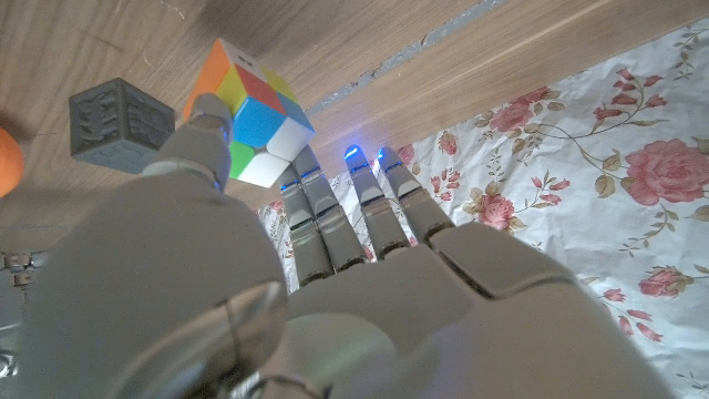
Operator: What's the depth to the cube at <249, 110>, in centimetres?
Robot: 11.9 centimetres.
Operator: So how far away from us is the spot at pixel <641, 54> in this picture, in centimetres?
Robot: 36.2 centimetres.
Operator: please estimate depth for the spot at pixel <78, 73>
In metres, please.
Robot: 0.199 metres.
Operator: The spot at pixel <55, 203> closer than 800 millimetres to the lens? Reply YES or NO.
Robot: YES.
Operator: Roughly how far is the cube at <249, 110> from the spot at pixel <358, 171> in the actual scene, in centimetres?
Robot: 6.9 centimetres.
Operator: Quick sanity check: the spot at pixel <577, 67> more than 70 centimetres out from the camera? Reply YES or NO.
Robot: NO.
